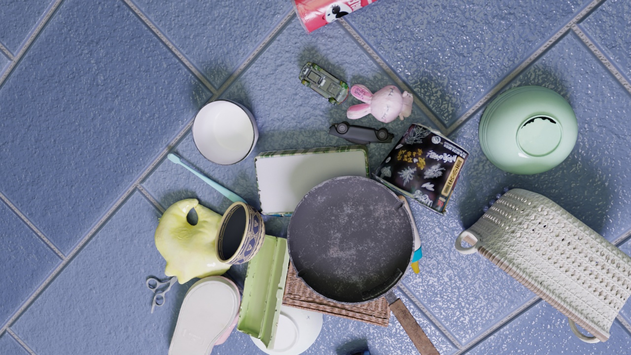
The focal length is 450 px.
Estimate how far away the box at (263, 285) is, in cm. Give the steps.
Edge pixels: (273, 236), (255, 337)
Physical size: about 18.5 cm
Apparent size = sqrt((273 - 255)^2 + (337 - 236)^2) = 103 px
Distance from the camera = focal length * physical size / apparent size = 450 * 18.5 / 103 = 80.8 cm
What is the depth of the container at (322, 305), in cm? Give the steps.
Edge pixels: (285, 285), (390, 309)
Physical size: about 19.3 cm
Apparent size = sqrt((390 - 285)^2 + (309 - 285)^2) = 108 px
Distance from the camera = focal length * physical size / apparent size = 450 * 19.3 / 108 = 80.4 cm
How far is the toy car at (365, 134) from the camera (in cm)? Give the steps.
Edge pixels: (329, 129), (392, 139)
Physical size: about 11.1 cm
Apparent size = sqrt((392 - 329)^2 + (139 - 129)^2) = 64 px
Distance from the camera = focal length * physical size / apparent size = 450 * 11.1 / 64 = 78.0 cm
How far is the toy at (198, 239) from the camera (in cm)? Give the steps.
Edge pixels: (182, 199), (200, 278)
Physical size: about 15.6 cm
Apparent size = sqrt((200 - 182)^2 + (278 - 199)^2) = 81 px
Distance from the camera = focal length * physical size / apparent size = 450 * 15.6 / 81 = 86.7 cm
